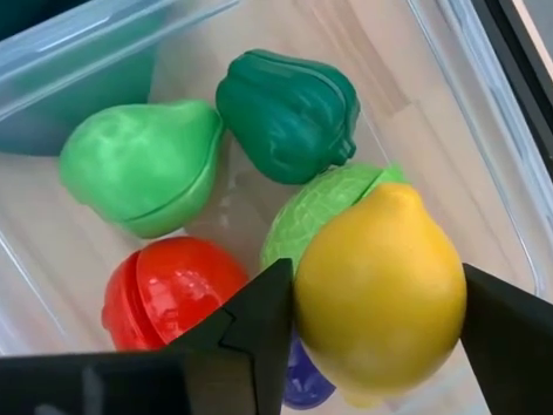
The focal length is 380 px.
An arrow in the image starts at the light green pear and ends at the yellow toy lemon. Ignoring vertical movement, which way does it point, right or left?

Right.

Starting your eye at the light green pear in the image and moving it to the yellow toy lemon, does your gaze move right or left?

Right.

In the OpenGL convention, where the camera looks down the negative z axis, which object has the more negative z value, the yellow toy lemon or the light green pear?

The light green pear.

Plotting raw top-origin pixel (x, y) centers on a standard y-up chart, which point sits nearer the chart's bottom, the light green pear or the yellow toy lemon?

The light green pear.

